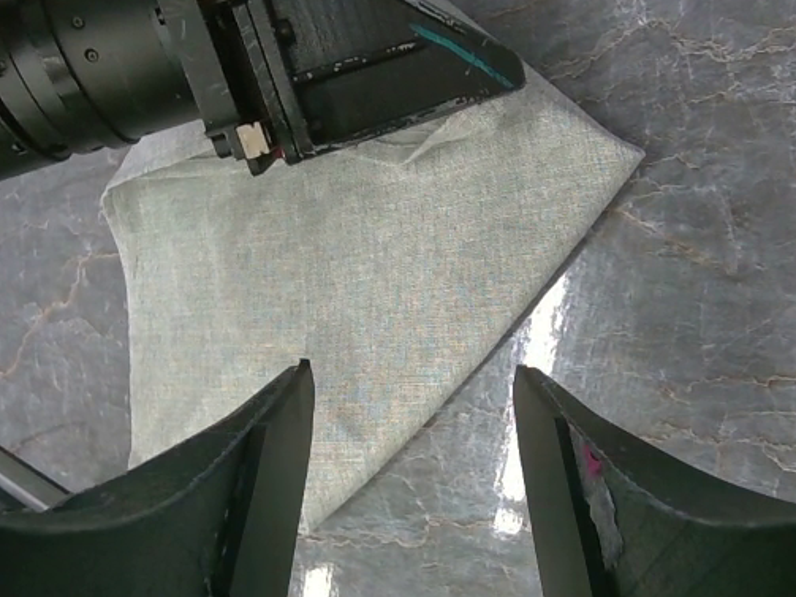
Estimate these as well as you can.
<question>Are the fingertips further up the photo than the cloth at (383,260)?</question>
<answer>Nope.</answer>
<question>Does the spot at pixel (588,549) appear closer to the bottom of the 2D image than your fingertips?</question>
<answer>Yep.</answer>
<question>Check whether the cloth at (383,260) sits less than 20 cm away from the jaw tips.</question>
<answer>Yep.</answer>
